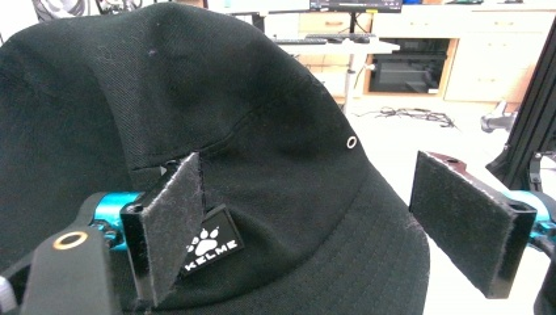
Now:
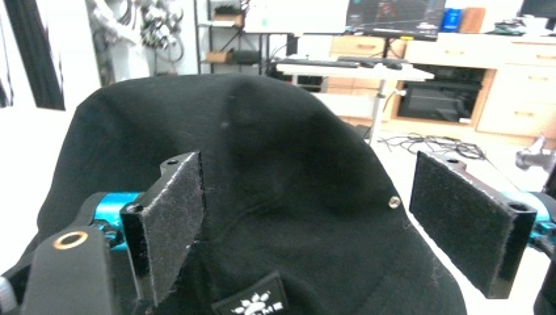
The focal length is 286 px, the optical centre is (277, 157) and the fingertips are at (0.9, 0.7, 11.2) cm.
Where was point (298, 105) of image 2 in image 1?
[235, 34]
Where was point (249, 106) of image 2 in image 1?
[180, 36]
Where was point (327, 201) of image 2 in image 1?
[281, 143]
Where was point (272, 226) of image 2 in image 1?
[223, 169]
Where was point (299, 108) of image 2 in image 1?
[236, 37]
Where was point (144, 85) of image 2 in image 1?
[62, 24]
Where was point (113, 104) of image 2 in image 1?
[31, 50]
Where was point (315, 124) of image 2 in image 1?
[256, 54]
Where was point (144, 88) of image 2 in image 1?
[62, 26]
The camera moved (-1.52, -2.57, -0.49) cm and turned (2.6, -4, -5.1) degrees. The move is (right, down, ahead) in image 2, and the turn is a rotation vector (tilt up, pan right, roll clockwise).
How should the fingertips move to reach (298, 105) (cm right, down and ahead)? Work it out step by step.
Match in image 1: (235, 34)
Lens distortion: small
Without the rotation = (235, 34) rotated by (-2.6, 4, 5.1) degrees = (266, 48)
Disparity in y = 48 - 105 = -57 px
Pixels from centre = 48 - 157 = -109 px
Depth = (focal length * move down - pixels from centre * move ahead) / disparity = (286 * (-2.57) - (-109) * (-0.49)) / (-57) = (-735.02 - 53.41) / (-57) = -788.43 / (-57) = 13.8 cm
Right of the camera = (x - centre x) * depth / focal length = (298 - 277) * 13.8 / 286 = 1.0 cm
Down from the camera = (y - centre y) * depth / focal length = (105 - 157) * 13.8 / 286 = -2.5 cm
Offset = (right, down, depth) - fingertips = (1.0, -2.5, 13.8) - (0.9, 0.7, 11.2) = (0.1, -3.2, 2.6) cm
Between the fingers? no
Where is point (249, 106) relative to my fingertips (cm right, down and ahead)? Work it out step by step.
Match in image 1: (180, 36)
Lens distortion: small
Without the rotation = (180, 36) rotated by (-2.6, 4, 5.1) degrees = (213, 46)
Disparity in y = 46 - 106 = -60 px
Pixels from centre = 46 - 157 = -111 px
Depth = (focal length * move down - pixels from centre * move ahead) / disparity = (286 * (-2.57) - (-111) * (-0.49)) / (-60) = (-735.02 - 54.39) / (-60) = -789.41 / (-60) = 13.2 cm
Right of the camera = (x - centre x) * depth / focal length = (249 - 277) * 13.2 / 286 = -1.3 cm
Down from the camera = (y - centre y) * depth / focal length = (106 - 157) * 13.2 / 286 = -2.4 cm
Offset = (right, down, depth) - fingertips = (-1.3, -2.4, 13.2) - (0.9, 0.7, 11.2) = (-2.2, -3.1, 2.0) cm
Between the fingers? no
